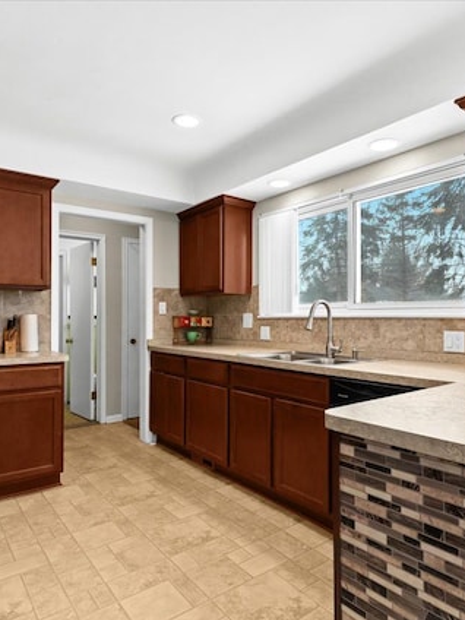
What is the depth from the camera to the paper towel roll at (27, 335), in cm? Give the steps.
Edge pixels: (29, 313), (29, 352)
Actual span across the view ≈ 29.1 cm
Apparent span = 352 - 313 = 39 px
Focal length ≈ 440 px
Distance = focal length · actual span / apparent span = 440 · 29.1 / 39 = 328.3 cm
